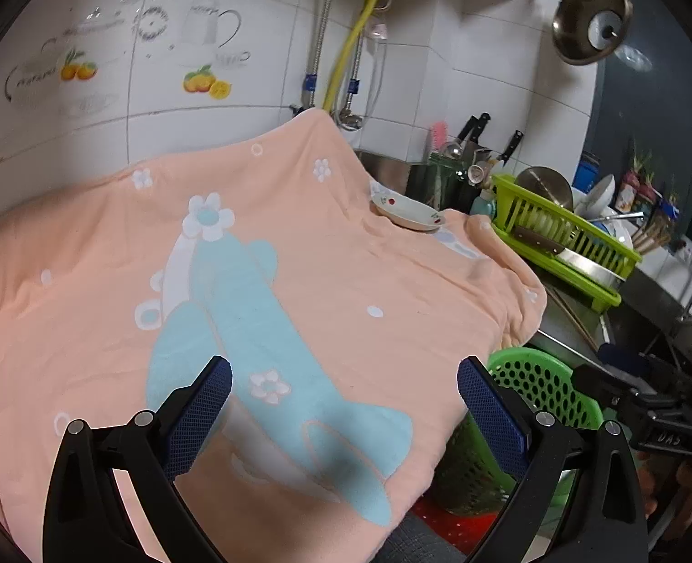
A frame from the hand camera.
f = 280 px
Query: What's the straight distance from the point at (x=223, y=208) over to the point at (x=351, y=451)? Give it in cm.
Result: About 44.6 centimeters, straight-line.
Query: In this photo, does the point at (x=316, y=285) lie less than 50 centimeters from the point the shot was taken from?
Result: yep
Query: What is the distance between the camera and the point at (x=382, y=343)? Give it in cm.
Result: Close to 31.4 centimeters.
